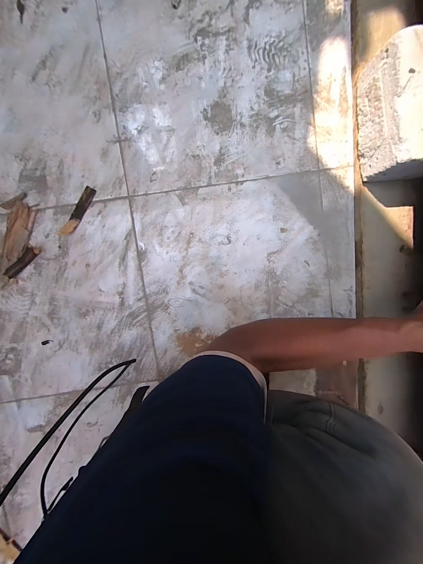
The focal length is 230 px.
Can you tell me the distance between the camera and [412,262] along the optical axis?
47.0cm

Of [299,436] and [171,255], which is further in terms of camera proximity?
[171,255]

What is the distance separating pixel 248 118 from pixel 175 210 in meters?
0.237

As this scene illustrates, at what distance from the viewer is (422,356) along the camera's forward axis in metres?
0.470

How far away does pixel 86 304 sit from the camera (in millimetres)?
495

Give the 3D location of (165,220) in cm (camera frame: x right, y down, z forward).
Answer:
(-9.7, -12.9, 48.5)

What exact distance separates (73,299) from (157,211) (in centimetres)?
25.9

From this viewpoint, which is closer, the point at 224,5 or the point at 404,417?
the point at 224,5

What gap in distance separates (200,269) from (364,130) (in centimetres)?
40.8

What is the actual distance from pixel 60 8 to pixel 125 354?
2.274 ft

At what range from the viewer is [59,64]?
449 millimetres

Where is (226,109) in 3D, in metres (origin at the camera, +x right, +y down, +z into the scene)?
(0.030, -0.348, 0.465)

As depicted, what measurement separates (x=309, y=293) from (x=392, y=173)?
275 millimetres

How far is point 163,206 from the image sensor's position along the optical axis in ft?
1.582

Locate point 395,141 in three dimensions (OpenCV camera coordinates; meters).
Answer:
(0.297, -0.226, 0.372)

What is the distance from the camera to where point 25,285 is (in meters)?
0.489

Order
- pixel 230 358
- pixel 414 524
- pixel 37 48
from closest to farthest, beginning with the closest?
pixel 414 524
pixel 230 358
pixel 37 48

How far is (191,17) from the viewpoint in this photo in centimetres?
44.8

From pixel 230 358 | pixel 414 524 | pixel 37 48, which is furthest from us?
pixel 37 48

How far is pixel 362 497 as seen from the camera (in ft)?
0.503

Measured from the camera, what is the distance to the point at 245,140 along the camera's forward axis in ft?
1.551

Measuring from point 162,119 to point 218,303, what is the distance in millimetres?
396

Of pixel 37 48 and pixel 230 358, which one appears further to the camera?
pixel 37 48
